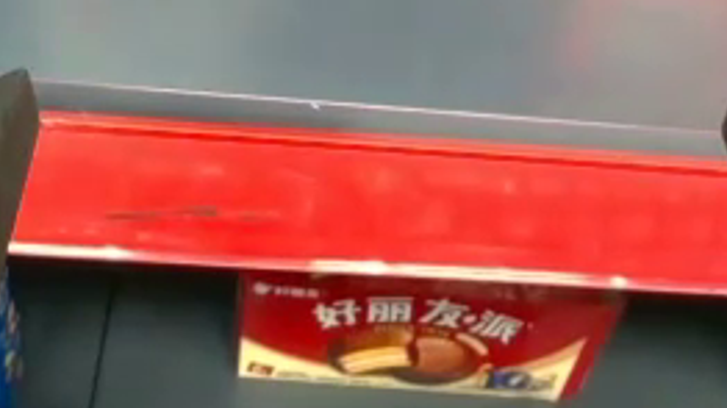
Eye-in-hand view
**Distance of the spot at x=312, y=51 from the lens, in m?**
0.267 m

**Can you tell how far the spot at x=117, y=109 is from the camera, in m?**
0.248 m

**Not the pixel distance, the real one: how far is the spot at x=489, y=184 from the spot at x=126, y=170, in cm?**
10.1 cm

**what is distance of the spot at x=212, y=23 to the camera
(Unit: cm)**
26.9 cm

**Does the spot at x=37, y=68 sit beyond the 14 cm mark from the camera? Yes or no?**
yes

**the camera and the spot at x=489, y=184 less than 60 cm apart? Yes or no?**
yes

